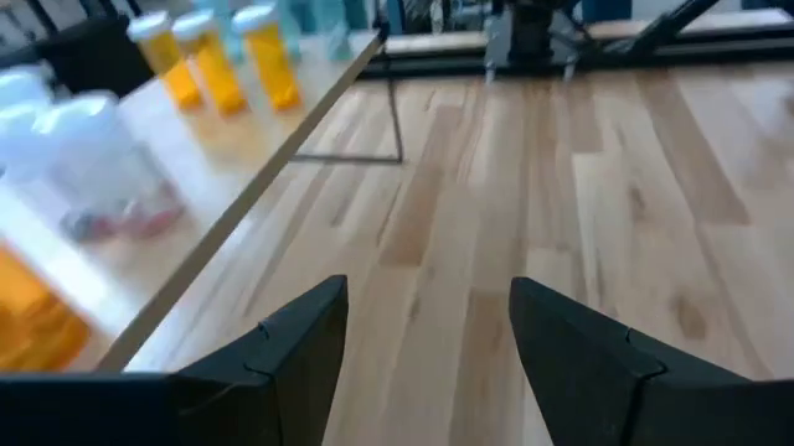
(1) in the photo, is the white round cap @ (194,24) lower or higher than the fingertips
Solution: higher
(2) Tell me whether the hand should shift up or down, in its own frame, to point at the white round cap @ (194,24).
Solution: up
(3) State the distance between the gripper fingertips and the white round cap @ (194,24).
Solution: around 10.1 inches
